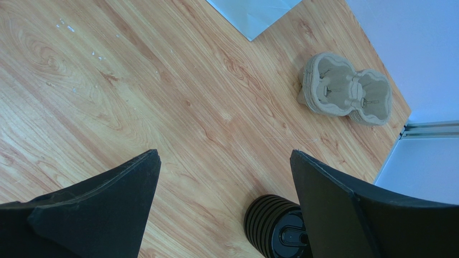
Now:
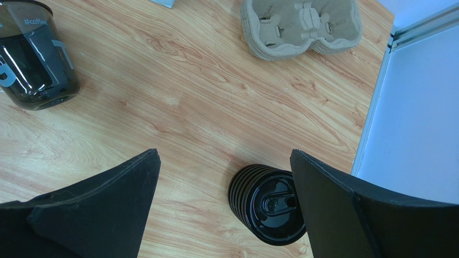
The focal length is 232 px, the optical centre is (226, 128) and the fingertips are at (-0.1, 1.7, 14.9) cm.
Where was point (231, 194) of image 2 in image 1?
[250, 217]
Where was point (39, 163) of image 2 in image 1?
[103, 129]
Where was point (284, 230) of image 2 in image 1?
out of view
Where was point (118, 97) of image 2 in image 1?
[186, 97]
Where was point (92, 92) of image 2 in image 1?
[167, 85]
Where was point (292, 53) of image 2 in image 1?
[336, 113]
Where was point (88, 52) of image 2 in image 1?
[176, 51]
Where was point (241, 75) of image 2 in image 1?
[285, 115]
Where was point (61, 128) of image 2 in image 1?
[132, 105]
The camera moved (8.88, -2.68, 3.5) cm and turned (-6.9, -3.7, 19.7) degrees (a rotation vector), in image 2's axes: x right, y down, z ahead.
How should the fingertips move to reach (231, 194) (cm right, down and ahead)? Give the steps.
Match in image 1: (250, 217)
Lens distortion: small
With the camera's turn undone = (250, 217) rotated by (6.9, 3.7, -19.7) degrees = (287, 172)
Disparity in x = 287 - 231 = 56 px
Pixels from centre = 287 - 226 = 61 px
Depth = (focal length * move right - pixels from centre * move ahead) / disparity = (232 * 8.88 - 61 * 3.5) / 56 = (2060.16 - 213.5) / 56 = 1846.66 / 56 = 33.0 cm
Right of the camera = (x - centre x) * depth / focal length = (231 - 226) * 33.0 / 232 = 0.7 cm
Down from the camera = (y - centre y) * depth / focal length = (194 - 128) * 33.0 / 232 = 9.4 cm
From the fingertips = (right, down, depth) - fingertips = (0.7, 9.4, 33.0) - (-0.1, 1.7, 14.9) = (0.8, 7.7, 18.1) cm
Is that point where the fingertips would close? no
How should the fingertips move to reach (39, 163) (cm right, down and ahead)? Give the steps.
Match in image 1: (103, 129)
Lens distortion: small
With the camera's turn undone = (103, 129) rotated by (6.9, 3.7, -19.7) degrees = (124, 140)
Disparity in x = 124 - 39 = 85 px
Pixels from centre = 124 - 226 = -102 px
Depth = (focal length * move right - pixels from centre * move ahead) / disparity = (232 * 8.88 - (-102) * 3.5) / 85 = (2060.16 - (-357)) / 85 = 2417.16 / 85 = 28.4 cm
Right of the camera ~ -23.2 cm
Down from the camera ~ 4.4 cm
From the fingertips = (right, down, depth) - fingertips = (-23.2, 4.4, 28.4) - (-0.1, 1.7, 14.9) = (-23.1, 2.7, 13.5) cm
Is that point where the fingertips would close? no
